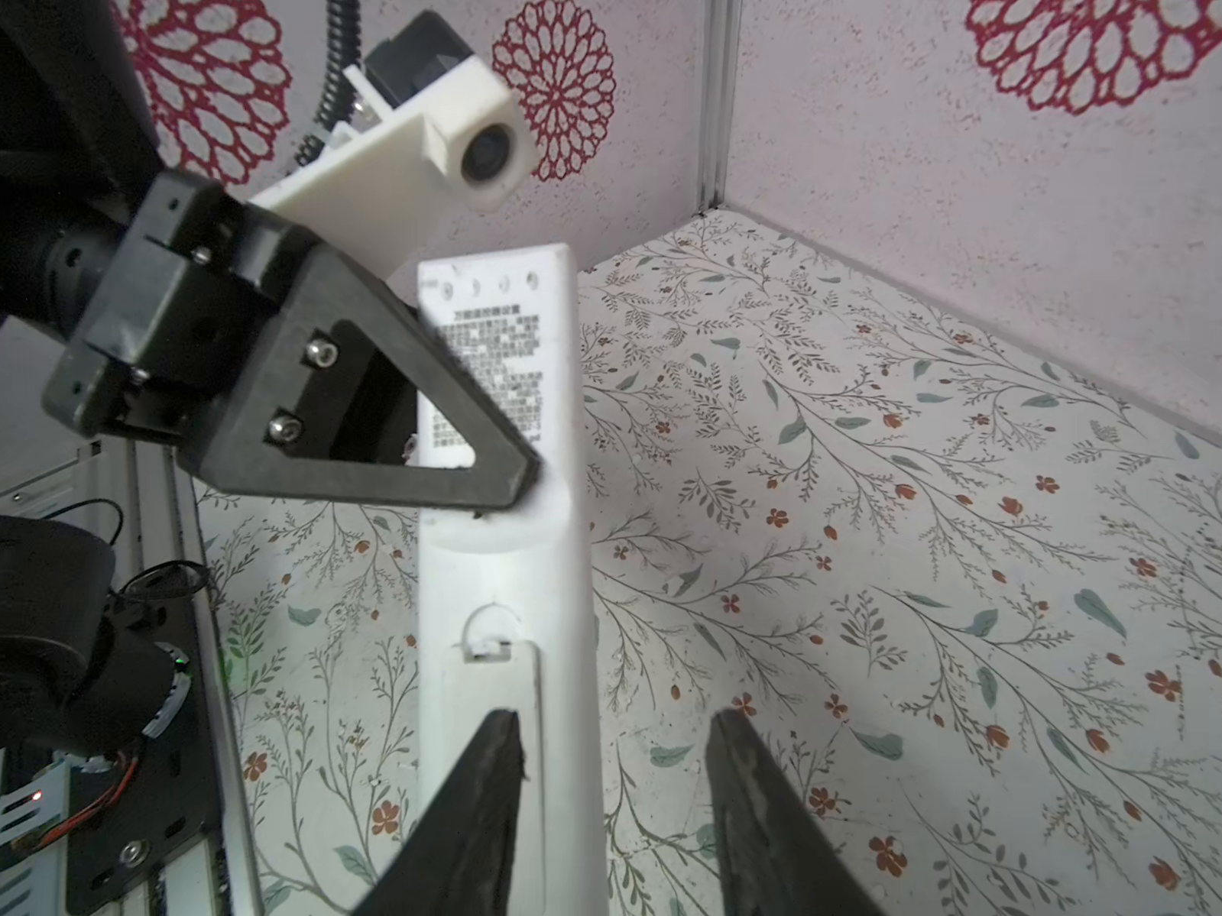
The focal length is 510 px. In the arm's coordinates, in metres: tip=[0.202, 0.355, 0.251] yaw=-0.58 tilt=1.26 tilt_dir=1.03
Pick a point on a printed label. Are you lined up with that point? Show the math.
Printed label: pixel (504, 373)
Going straight down, the gripper lands at: (662, 899)
Error right in the picture ≈ -0.028 m
Error up in the picture ≈ 0.087 m
Picture right, in the arm's axes = (cos(yaw), sin(yaw)) = (cos(-0.58), sin(-0.58)) = (0.836, -0.548)
Picture up, in the arm's axes = (-sin(yaw), cos(yaw)) = (0.548, 0.836)
Move = error right × picture right + error up × picture up = -0.028 × (0.836, -0.548) + 0.087 × (0.548, 0.836) = (0.024, 0.088) m
New position = tip + move = (0.202, 0.355) + (0.024, 0.088) = (0.226, 0.443) m
Length of the move = √(0.024² + 0.088²) = 0.091 m
Lined up (within 0.02 m)? 0.091 ≥ 0.02, so no
